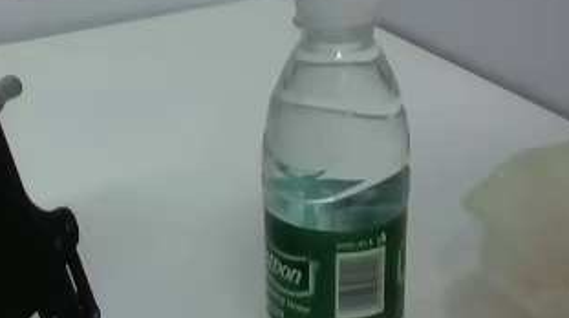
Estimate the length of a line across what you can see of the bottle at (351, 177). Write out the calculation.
True span ~ 5.7 cm
Edge pixels: (264, 177), (408, 177)
Apparent span = 408 - 264 = 144 px
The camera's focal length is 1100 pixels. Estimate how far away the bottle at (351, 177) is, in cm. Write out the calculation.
Depth = focal length * true span / apparent span = 1100 * 5.7 / 144 = 43.5 cm
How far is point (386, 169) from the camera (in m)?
0.432
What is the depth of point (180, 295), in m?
0.556
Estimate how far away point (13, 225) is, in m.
0.400
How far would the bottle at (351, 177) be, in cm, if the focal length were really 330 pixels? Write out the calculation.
Depth = focal length * true span / apparent span = 330 * 5.7 / 144 = 13.1 cm
